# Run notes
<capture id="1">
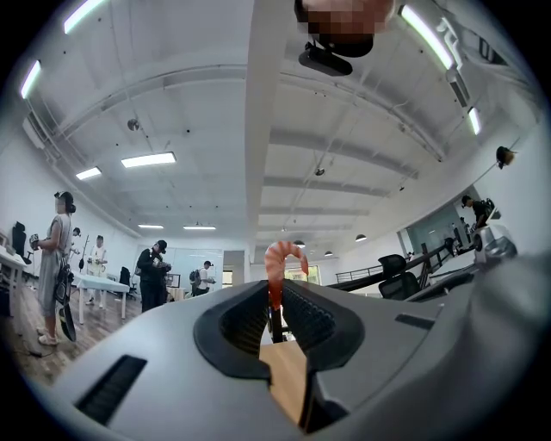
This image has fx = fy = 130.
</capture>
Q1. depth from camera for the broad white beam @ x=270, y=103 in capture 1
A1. Roughly 0.73 m.

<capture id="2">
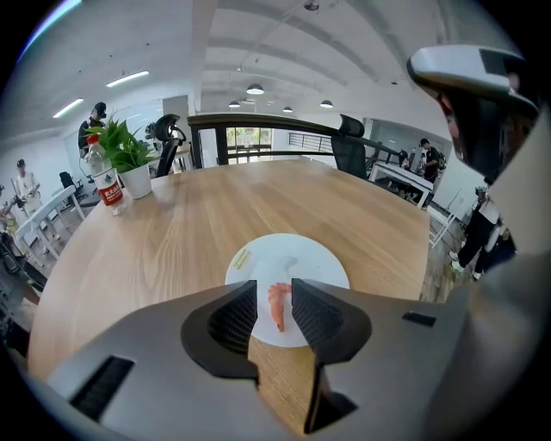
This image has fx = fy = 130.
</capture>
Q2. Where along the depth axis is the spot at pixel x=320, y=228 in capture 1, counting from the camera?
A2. Roughly 6.56 m.

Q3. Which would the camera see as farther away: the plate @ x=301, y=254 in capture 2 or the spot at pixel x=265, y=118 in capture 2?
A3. The spot at pixel x=265, y=118 in capture 2.

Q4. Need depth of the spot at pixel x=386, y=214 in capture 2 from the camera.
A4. Roughly 0.31 m.

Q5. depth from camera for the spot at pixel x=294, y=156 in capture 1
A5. Roughly 2.94 m.

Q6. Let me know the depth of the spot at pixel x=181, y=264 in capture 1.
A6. Roughly 4.28 m.

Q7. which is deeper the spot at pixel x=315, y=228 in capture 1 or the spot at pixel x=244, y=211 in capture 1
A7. The spot at pixel x=315, y=228 in capture 1.

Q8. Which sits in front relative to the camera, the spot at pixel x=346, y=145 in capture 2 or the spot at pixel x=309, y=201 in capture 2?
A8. The spot at pixel x=309, y=201 in capture 2.

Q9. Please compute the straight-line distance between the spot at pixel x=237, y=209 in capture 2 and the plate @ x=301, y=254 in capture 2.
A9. Roughly 0.17 m.

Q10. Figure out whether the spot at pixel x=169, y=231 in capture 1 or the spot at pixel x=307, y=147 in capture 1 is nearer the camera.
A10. The spot at pixel x=307, y=147 in capture 1.

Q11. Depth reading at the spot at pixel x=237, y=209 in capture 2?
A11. Roughly 0.28 m.

